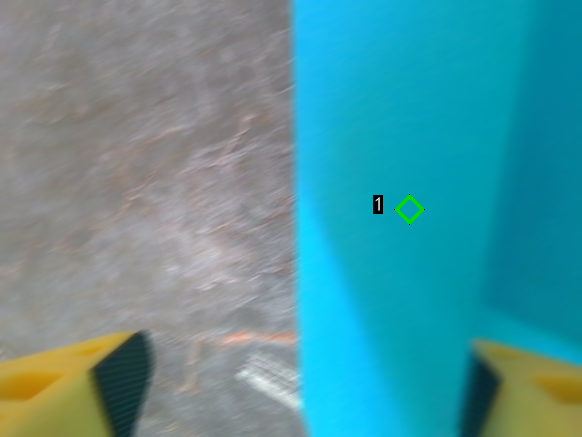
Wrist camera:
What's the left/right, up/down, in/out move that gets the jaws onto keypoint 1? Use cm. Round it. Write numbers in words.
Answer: Right: four centimetres, up: two centimetres and forward: four centimetres
